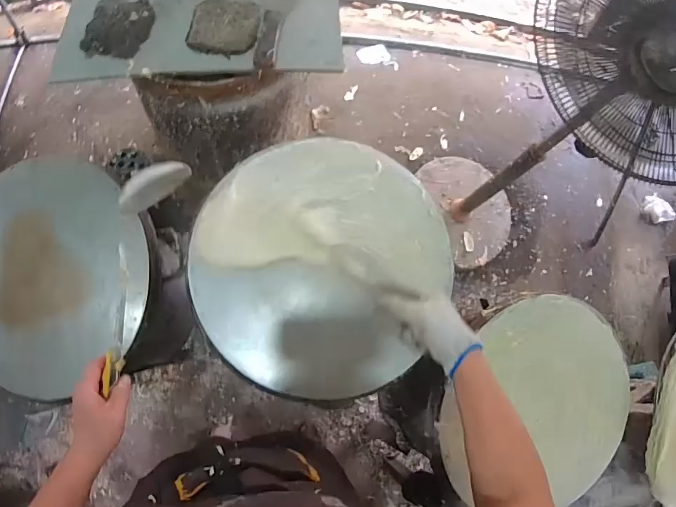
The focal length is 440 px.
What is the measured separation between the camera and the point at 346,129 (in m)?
1.604

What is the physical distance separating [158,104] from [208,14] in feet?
0.589

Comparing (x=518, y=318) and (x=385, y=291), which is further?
(x=518, y=318)

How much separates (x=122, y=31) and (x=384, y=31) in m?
1.479

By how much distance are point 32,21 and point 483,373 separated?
7.847 feet

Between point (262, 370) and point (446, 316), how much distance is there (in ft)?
0.853

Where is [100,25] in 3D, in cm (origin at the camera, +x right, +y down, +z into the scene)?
(-36.3, -33.4, 52.5)

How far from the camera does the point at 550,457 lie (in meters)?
0.632

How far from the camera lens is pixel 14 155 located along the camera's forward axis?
4.486 ft

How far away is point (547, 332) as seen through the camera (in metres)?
0.648

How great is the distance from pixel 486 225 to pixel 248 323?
4.002 feet

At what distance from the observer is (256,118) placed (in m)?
0.739

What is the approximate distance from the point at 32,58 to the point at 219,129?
4.989 ft

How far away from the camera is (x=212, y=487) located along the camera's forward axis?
44.9cm

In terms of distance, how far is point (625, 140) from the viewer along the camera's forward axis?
661 millimetres

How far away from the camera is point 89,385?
1.339 ft

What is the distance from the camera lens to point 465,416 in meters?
0.478

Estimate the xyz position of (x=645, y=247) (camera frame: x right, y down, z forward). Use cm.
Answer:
(152.6, 2.0, 179.2)

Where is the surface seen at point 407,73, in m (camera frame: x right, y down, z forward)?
(0.294, -0.747, 1.709)
